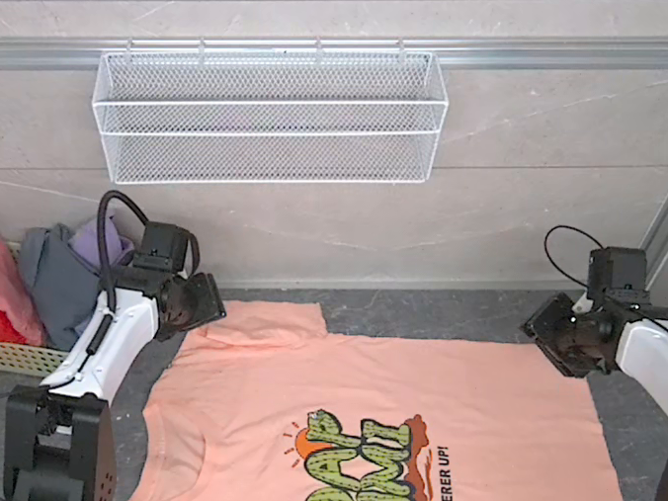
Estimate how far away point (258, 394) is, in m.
1.10
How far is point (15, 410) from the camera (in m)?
0.66
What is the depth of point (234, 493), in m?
0.99
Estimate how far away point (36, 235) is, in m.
1.12
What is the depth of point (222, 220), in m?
1.16
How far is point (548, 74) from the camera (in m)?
0.97
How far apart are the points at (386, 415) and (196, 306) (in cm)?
32.5
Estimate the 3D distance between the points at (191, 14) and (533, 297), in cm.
71.8
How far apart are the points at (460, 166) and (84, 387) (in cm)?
68.3
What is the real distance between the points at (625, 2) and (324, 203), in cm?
46.8
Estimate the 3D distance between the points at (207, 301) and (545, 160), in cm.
55.2
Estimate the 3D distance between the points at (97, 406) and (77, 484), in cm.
7.7
